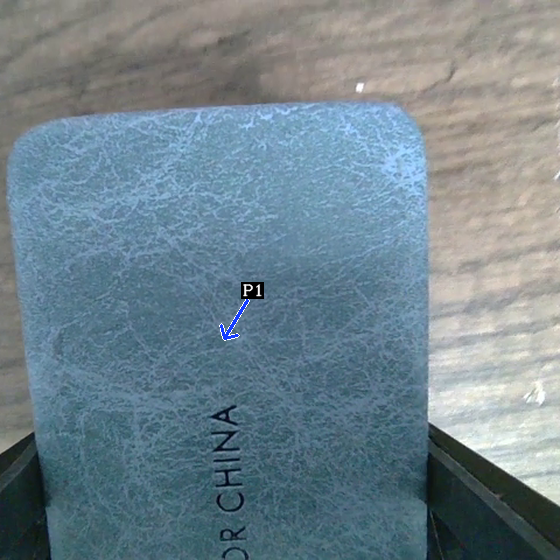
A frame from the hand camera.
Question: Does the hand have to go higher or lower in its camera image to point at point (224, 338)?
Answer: up

